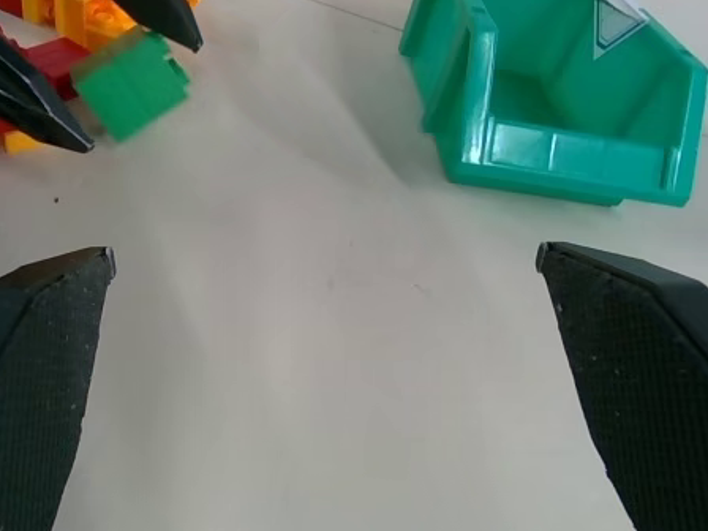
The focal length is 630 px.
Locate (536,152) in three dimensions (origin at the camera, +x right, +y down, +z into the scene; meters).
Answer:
(0.087, -0.054, 0.303)

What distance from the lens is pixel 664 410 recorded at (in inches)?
2.94

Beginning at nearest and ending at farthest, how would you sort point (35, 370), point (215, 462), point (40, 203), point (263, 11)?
point (35, 370) < point (215, 462) < point (40, 203) < point (263, 11)

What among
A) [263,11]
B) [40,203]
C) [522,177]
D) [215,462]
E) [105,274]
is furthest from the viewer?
[263,11]

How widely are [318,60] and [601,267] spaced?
1.050ft

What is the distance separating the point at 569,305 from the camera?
0.098 meters

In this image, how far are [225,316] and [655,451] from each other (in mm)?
175

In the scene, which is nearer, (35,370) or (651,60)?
(35,370)

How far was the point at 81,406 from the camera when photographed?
8.7cm

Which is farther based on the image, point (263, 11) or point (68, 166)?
point (263, 11)

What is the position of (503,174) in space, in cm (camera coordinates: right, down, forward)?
(7.1, -4.4, 30.2)

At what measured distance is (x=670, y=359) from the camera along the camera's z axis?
0.073 m

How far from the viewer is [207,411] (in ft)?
0.668

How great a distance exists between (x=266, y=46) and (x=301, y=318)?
207 mm

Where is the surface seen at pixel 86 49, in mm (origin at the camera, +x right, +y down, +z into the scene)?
(-132, -107, 293)

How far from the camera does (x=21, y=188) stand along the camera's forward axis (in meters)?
0.244

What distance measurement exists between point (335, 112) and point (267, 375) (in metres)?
0.176

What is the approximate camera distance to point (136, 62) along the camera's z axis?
254 millimetres

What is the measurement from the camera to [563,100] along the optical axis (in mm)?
402

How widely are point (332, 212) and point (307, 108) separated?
3.26 inches

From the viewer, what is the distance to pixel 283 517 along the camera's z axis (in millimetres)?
188

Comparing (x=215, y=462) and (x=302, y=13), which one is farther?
(x=302, y=13)

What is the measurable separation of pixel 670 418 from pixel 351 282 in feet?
0.623
